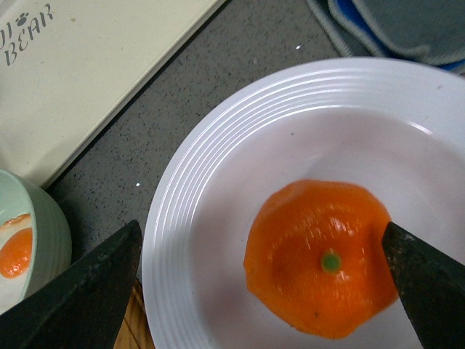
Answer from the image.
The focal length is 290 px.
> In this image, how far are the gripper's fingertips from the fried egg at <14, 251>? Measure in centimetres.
22.7 cm.
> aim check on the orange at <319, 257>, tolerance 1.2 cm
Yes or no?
No.
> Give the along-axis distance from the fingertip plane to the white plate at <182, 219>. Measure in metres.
0.070 m.
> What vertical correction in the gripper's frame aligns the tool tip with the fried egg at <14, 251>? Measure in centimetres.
Down: 9.8 cm.
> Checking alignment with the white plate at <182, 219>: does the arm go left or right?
Left.
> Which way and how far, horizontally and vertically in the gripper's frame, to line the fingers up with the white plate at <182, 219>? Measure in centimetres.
Left: 4.2 cm, then down: 4.9 cm.
